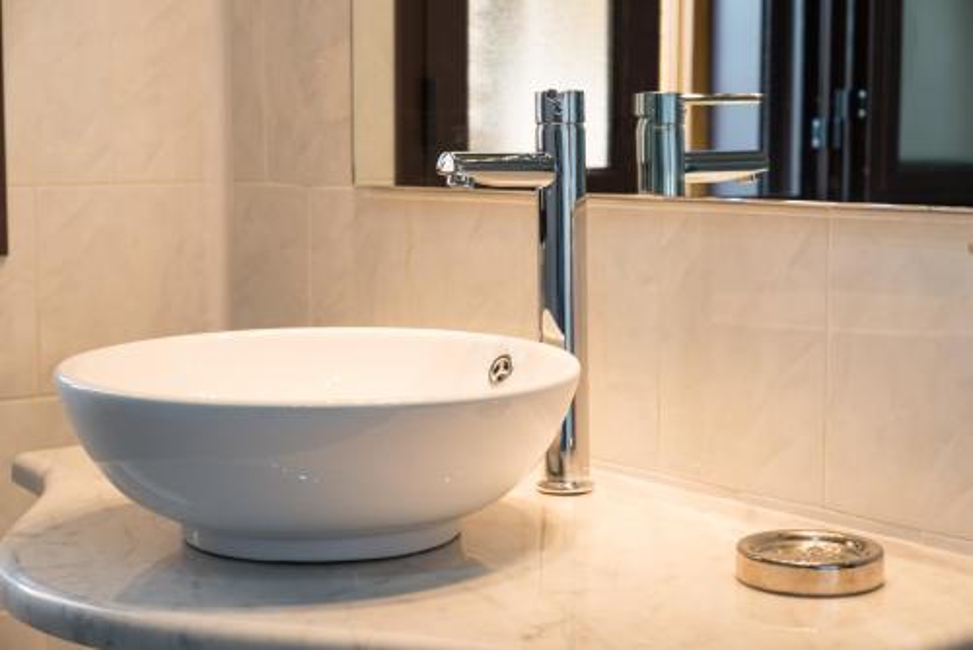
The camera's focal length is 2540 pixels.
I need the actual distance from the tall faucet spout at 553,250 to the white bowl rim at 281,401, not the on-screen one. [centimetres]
41.2 centimetres
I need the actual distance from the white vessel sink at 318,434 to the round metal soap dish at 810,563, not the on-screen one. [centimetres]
36.8 centimetres
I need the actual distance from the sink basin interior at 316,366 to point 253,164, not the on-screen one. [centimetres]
50.6 centimetres
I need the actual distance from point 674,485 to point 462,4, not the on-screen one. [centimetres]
51.7 centimetres
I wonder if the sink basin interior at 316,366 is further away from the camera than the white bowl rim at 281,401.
yes
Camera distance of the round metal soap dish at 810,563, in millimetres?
1841 millimetres
